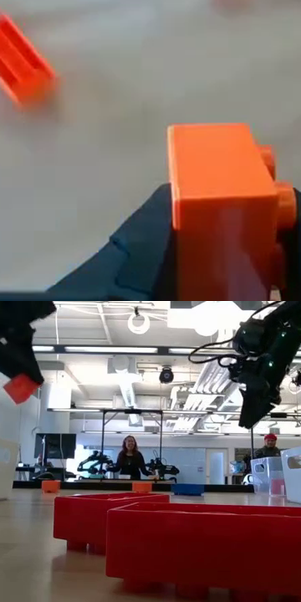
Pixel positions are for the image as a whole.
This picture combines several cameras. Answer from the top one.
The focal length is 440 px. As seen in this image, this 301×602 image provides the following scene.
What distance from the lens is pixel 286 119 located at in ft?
1.052

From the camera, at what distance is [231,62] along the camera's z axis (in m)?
0.337

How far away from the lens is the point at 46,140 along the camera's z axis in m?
0.304

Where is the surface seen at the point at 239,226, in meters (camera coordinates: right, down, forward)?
(0.018, 0.015, 0.086)

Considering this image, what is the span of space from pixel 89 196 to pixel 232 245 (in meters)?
0.212

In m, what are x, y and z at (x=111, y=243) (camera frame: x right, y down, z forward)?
(-0.007, 0.016, 0.077)

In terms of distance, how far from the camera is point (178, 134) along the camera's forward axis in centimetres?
11.2

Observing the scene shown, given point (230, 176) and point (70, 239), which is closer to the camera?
point (230, 176)

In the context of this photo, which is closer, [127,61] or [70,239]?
[70,239]

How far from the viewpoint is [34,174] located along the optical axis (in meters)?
0.295

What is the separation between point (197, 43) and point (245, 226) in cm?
27.5

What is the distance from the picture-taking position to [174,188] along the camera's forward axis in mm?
90

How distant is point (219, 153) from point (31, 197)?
21.1cm

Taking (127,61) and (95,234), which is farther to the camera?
(127,61)

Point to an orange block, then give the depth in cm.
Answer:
(219,189), 8.7 cm

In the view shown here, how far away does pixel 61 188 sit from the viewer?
29.3 centimetres

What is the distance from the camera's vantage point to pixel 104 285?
0.063 m
